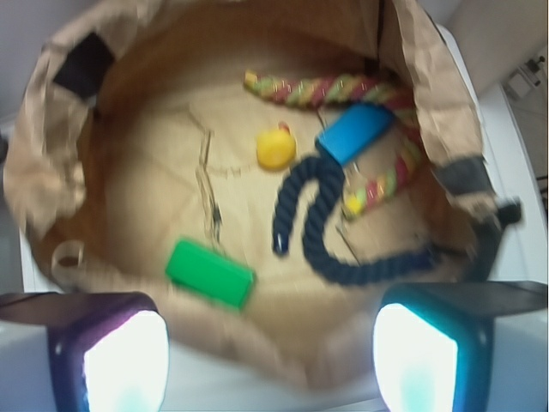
the spot at pixel (462,53) z-depth:
228 mm
the spot at pixel (227,293) depth:
199 mm
est. distance the spot at pixel (330,177) to the spot at pixel (299,245):
56 mm
Euclidean the spot at pixel (356,275)–the spot at pixel (227,293):
94 mm
